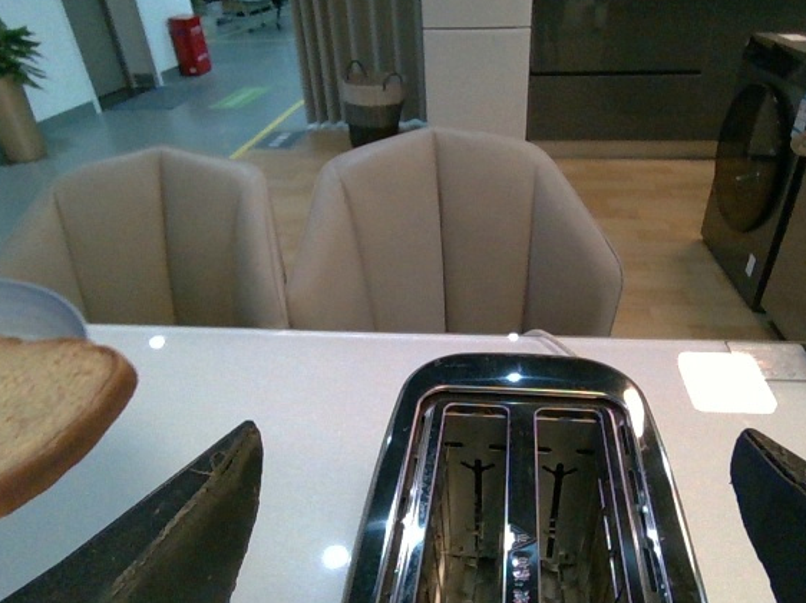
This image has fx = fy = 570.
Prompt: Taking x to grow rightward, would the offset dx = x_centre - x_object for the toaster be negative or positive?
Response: negative

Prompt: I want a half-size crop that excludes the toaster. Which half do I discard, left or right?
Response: right

